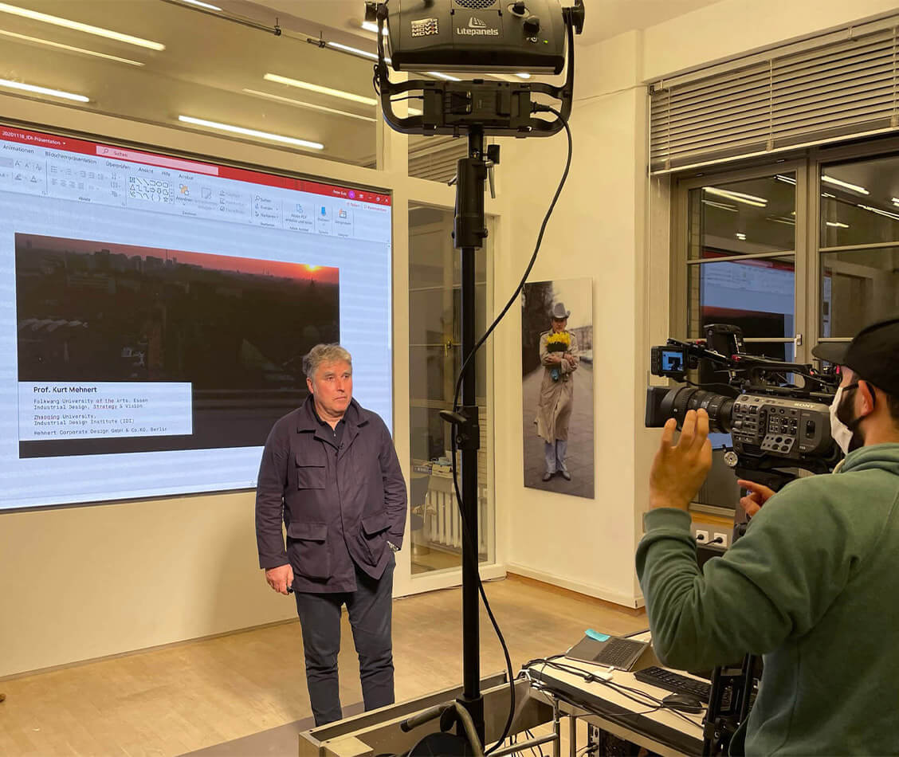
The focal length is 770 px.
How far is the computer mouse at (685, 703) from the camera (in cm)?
160.7
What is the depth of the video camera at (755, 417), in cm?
137.1
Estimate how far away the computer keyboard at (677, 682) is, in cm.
171.8
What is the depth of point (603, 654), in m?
1.875
